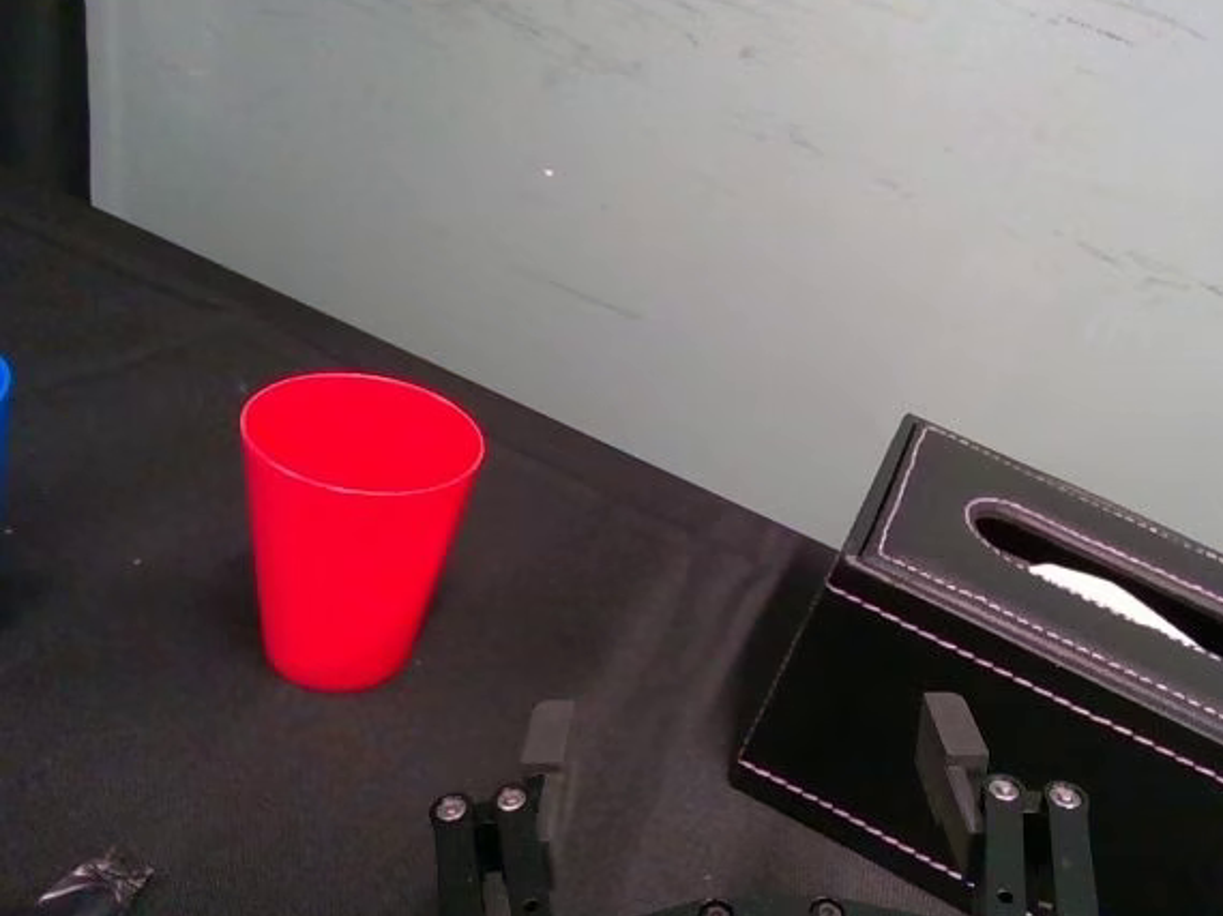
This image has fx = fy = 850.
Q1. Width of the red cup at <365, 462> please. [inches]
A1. Roughly 2.1 inches

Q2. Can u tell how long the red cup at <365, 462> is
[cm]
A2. Roughly 9.5 centimetres

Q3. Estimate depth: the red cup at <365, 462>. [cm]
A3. Roughly 27.2 centimetres

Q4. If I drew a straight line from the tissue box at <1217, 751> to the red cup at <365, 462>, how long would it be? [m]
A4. Roughly 0.257 metres

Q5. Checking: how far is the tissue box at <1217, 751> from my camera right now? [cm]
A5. Roughly 21.3 centimetres

